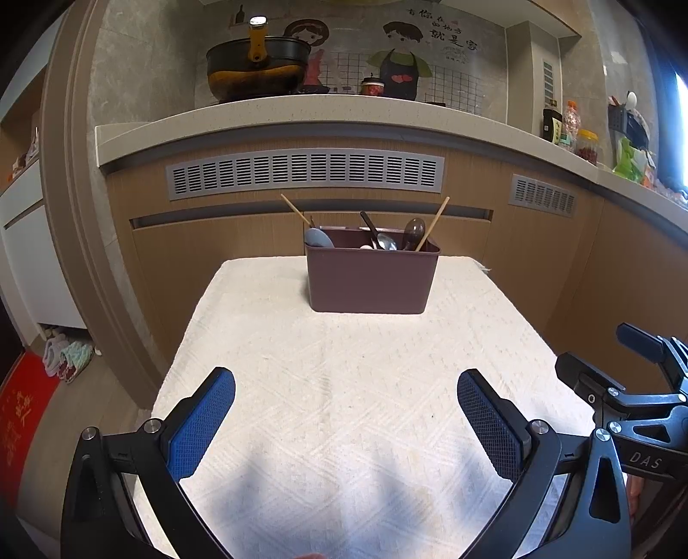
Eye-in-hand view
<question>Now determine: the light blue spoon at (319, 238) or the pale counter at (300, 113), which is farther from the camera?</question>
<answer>the pale counter</answer>
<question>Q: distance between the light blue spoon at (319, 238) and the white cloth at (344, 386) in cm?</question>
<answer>about 18.7 cm</answer>
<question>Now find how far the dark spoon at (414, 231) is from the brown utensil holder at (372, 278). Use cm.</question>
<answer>about 11.1 cm</answer>
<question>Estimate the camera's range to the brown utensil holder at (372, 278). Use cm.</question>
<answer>about 36.5 cm</answer>
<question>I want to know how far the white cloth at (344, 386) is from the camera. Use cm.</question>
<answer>about 28.3 cm</answer>
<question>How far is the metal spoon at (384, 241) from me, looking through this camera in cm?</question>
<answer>about 39.1 cm</answer>
